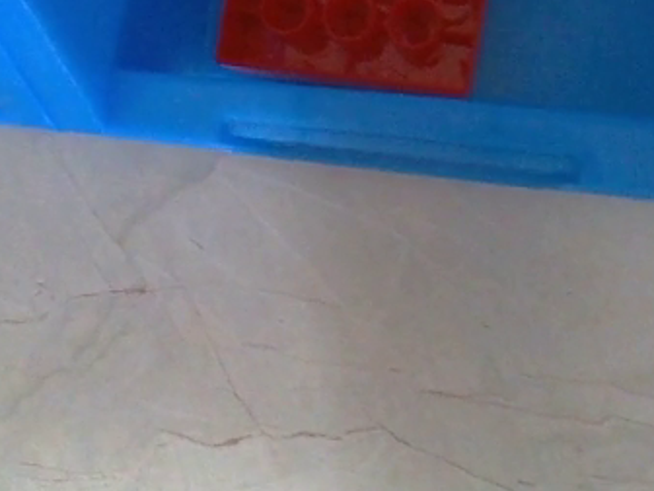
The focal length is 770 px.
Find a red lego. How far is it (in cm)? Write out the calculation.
Location: (359, 16)
Opposite edges: (227, 1), (482, 28)
Span in the image = √((482 - 227)² + (28 - 1)²) = 256 px
True span ≈ 6.3 cm
Distance from the camera = focal length × true span / span in the image = 770 × 6.3 / 256 = 18.9 cm
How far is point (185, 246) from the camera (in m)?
0.231
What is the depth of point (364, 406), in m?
0.222
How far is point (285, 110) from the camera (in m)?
0.162
